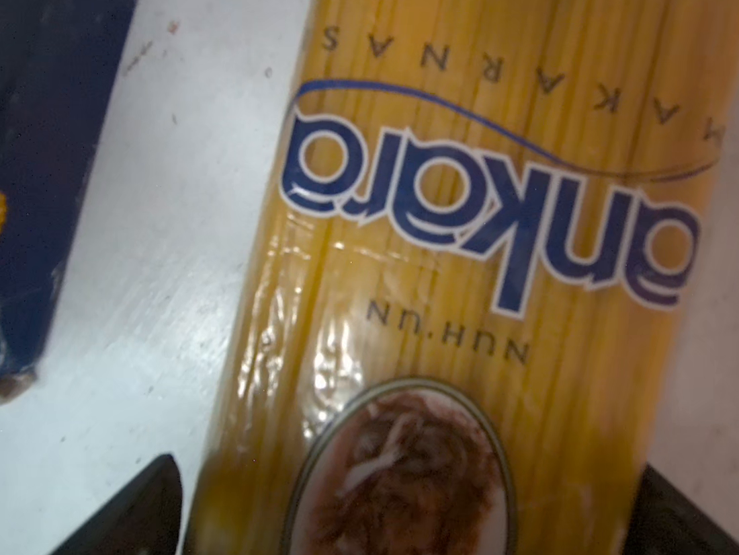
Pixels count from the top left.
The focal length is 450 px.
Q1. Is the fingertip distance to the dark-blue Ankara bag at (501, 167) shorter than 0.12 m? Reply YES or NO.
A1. YES

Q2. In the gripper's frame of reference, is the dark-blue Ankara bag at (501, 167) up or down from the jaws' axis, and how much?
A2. up by 0.062 m

